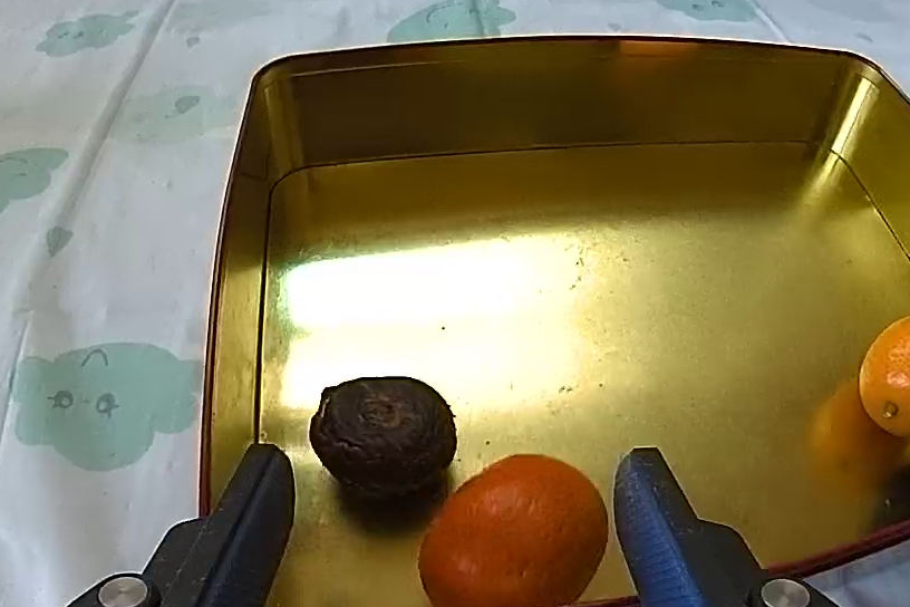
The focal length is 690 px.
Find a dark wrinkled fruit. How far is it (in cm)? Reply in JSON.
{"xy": [384, 435], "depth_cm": 15.5}
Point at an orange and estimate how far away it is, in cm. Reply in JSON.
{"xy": [513, 535], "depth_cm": 12.8}
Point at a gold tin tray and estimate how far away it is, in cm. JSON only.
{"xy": [559, 94], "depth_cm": 23.8}
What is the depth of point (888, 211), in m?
0.232
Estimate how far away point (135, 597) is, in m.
0.072
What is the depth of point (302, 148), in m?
0.236
